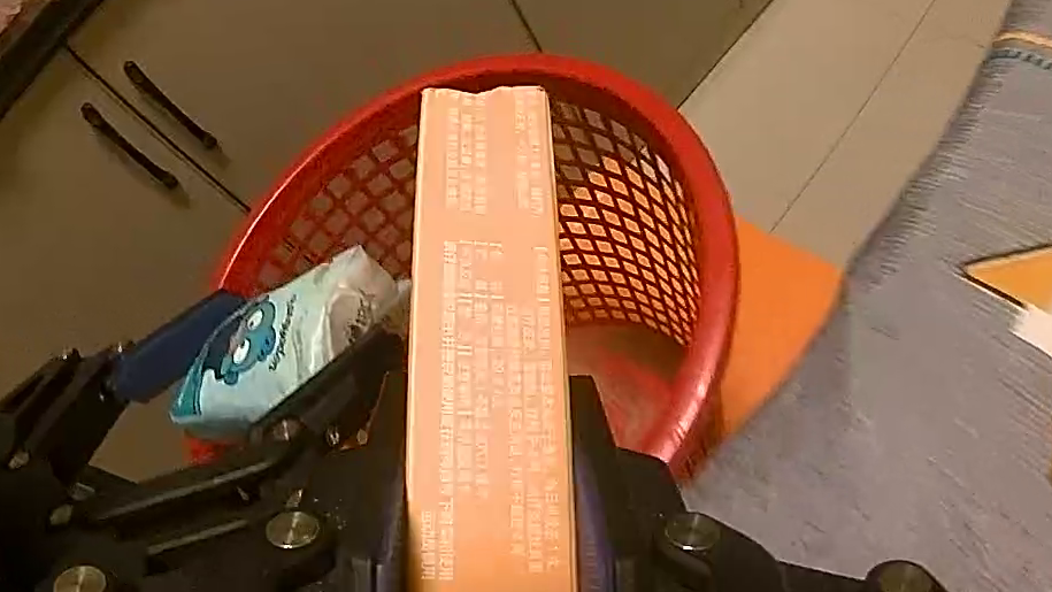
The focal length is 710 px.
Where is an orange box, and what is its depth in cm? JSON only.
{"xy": [491, 582], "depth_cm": 8.5}
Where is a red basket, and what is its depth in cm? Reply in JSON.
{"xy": [644, 208], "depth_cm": 27.0}
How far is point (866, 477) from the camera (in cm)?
14.1
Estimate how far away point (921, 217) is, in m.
0.168
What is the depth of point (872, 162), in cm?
93.7
